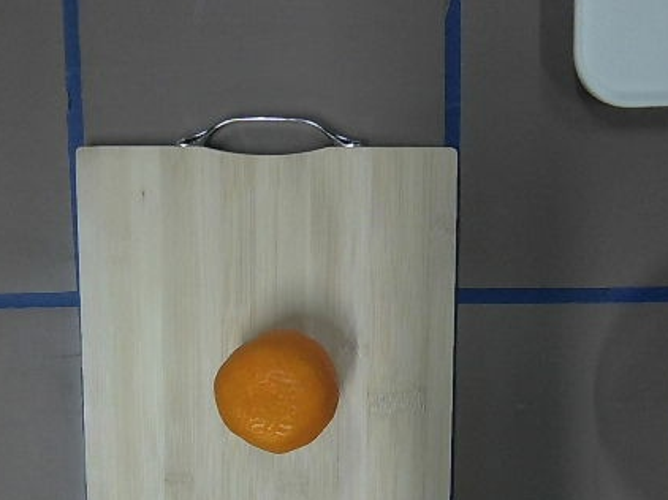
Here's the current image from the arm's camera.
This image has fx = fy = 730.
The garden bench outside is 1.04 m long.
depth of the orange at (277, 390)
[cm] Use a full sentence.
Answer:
By my estimate, the orange at (277, 390) is 40.8 cm from the camera.
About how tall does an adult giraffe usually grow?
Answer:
An adult giraffe usually grows to about 4.3 to 5.5 metres tall.
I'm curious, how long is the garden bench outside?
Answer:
1.04 m
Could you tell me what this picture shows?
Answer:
An orange fruit sits on a light wooden board with a metal handle, on a grey surface marked with blue lines, with part of a white object in the top right corner.
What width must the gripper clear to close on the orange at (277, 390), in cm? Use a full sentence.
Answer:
Measured across, the orange at (277, 390) comes to 6.9 cm.
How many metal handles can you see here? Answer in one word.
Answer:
One
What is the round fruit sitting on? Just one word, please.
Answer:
Board
